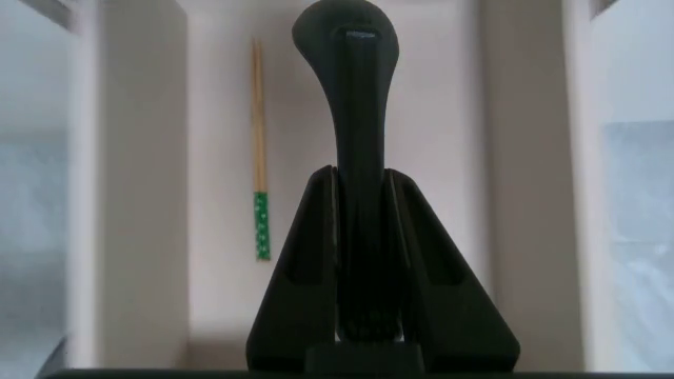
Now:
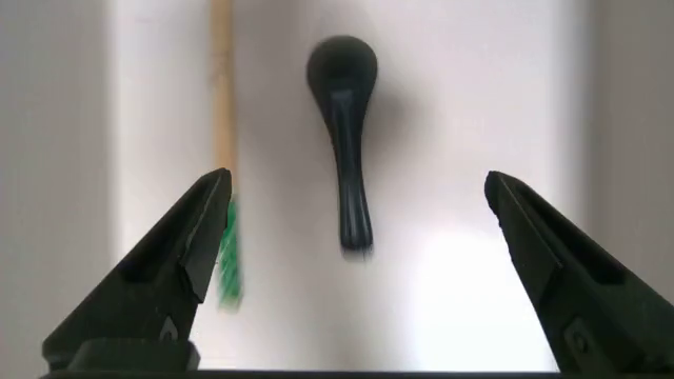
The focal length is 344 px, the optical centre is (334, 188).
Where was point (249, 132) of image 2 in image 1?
[277, 154]
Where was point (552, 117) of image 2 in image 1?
[466, 141]
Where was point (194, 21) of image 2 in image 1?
[243, 87]
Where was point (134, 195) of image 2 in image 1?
[203, 195]
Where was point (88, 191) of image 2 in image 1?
[177, 192]
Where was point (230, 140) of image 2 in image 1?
[265, 159]
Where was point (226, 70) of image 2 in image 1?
[263, 116]
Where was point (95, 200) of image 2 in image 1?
[180, 198]
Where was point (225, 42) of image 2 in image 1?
[262, 99]
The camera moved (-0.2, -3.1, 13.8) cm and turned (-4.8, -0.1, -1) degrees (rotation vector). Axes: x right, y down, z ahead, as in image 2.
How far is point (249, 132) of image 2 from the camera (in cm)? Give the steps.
In image 1: (277, 154)
Lens distortion: small
With the camera's turn undone = (277, 154) rotated by (4.8, 0.1, 1) degrees = (278, 124)
Parallax in x = 278 - 249 = 29 px
Pixels from centre = 278 - 334 = -56 px
Depth = (focal length * move right - pixels from centre * move ahead) / parallax = (344 * (-0.2) - (-56) * 13.8) / 29 = (-68.8 - (-772.8)) / 29 = 704 / 29 = 24.3 cm
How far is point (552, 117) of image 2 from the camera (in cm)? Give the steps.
In image 1: (466, 141)
Lens distortion: small
With the camera's turn undone = (466, 141) rotated by (4.8, 0.1, 1) degrees = (470, 114)
Parallax in x = 470 - 552 = -82 px
Pixels from centre = 470 - 334 = 136 px
Depth = (focal length * move right - pixels from centre * move ahead) / parallax = (344 * (-0.2) - 136 * 13.8) / (-82) = (-68.8 - 1876.8) / (-82) = -1945.6 / (-82) = 23.7 cm
